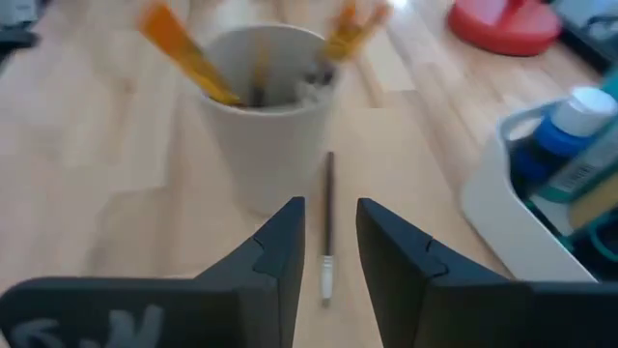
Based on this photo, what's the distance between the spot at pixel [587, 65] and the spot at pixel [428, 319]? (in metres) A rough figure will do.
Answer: Approximately 0.53 metres
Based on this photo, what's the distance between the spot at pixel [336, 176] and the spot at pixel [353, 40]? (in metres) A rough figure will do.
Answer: Approximately 0.14 metres
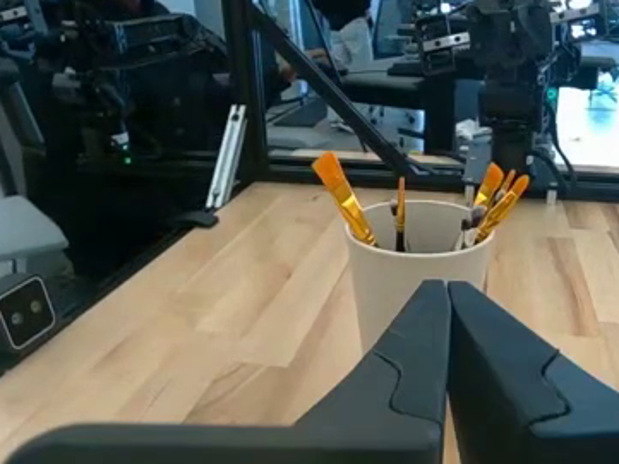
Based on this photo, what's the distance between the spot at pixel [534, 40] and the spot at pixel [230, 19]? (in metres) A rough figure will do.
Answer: Approximately 0.39 metres
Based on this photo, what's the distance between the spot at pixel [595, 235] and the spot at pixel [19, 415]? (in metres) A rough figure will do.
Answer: Approximately 0.55 metres
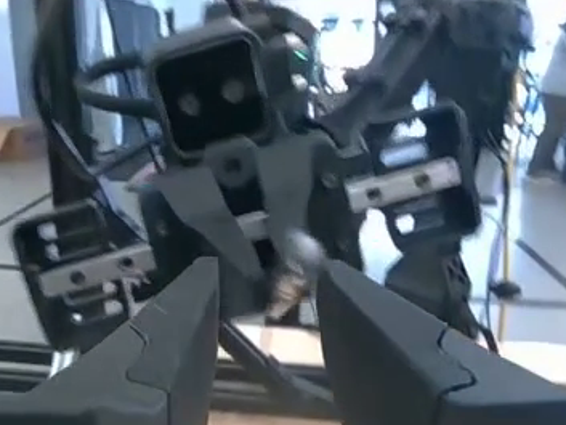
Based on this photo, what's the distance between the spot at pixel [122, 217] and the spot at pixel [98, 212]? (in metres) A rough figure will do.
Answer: Approximately 0.01 metres
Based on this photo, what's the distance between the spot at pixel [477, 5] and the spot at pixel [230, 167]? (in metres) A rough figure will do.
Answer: Approximately 0.30 metres
